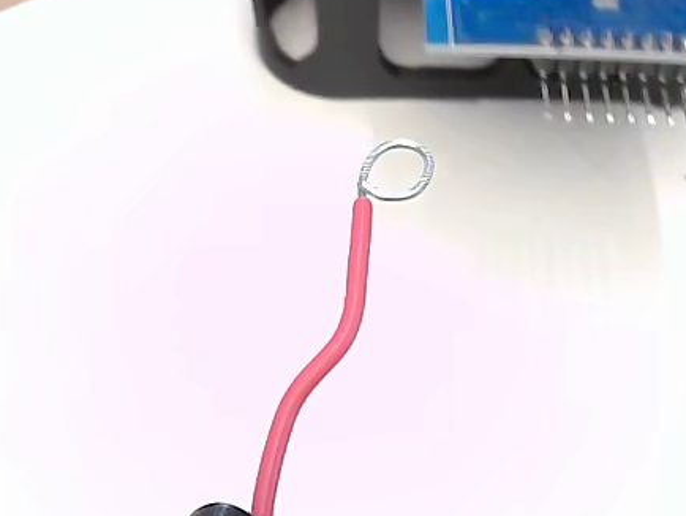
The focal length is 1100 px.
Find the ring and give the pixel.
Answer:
(397, 170)

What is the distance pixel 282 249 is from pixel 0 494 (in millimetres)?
108

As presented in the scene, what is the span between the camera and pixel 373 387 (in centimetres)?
29.3

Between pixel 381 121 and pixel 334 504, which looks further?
pixel 381 121

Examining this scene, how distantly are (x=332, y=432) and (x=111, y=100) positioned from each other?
143 millimetres

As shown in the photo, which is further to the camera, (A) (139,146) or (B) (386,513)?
(A) (139,146)

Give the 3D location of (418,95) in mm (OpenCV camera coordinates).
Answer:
(24, -52, 345)

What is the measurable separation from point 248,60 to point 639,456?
0.183 meters

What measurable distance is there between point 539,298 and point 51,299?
0.466 feet

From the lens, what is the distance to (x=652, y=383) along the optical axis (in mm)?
287

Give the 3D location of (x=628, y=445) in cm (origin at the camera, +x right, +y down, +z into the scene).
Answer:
(7.6, 4.9, 27.9)

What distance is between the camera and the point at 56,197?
33.6 centimetres

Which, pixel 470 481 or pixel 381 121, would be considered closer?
pixel 470 481

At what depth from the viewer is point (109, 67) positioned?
1.200ft

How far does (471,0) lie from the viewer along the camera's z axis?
265 millimetres

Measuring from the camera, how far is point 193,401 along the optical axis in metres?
0.293

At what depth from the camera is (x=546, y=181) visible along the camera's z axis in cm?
32.5

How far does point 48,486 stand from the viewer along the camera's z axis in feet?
0.926
